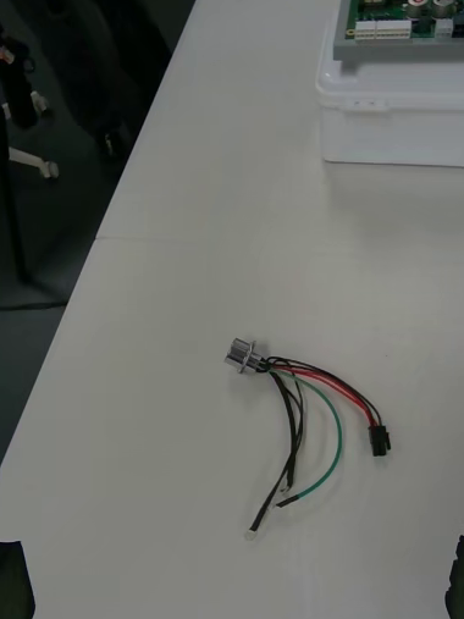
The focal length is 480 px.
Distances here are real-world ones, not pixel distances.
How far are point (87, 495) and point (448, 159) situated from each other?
0.527m

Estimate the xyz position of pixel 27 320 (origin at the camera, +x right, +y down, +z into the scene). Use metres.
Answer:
(-0.599, 0.034, 1.428)

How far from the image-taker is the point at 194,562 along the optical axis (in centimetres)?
38.7

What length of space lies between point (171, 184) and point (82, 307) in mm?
198

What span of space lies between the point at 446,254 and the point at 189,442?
0.331 meters

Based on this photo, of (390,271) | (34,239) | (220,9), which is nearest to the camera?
(390,271)

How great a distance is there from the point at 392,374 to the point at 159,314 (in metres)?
0.250

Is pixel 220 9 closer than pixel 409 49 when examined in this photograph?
No

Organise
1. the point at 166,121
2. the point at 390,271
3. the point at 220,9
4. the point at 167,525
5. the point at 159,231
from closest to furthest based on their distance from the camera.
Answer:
the point at 167,525, the point at 390,271, the point at 159,231, the point at 166,121, the point at 220,9

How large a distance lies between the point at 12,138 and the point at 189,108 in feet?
4.815

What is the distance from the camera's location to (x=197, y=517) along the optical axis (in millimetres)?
406

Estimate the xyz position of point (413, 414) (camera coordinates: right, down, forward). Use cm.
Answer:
(16.5, 9.6, 42.3)

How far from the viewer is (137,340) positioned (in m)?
0.512

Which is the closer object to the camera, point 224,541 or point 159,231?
point 224,541

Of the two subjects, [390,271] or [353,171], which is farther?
[353,171]

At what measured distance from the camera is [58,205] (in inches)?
65.41

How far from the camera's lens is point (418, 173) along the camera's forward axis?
57.3cm

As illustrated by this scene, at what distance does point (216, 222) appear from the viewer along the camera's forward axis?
0.580 m

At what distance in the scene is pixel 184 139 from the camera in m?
0.668

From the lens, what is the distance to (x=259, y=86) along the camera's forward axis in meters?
0.706

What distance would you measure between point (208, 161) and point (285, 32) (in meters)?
0.297

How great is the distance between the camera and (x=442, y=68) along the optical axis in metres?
0.463

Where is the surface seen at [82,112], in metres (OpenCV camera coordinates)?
(-0.464, -0.610, 1.542)
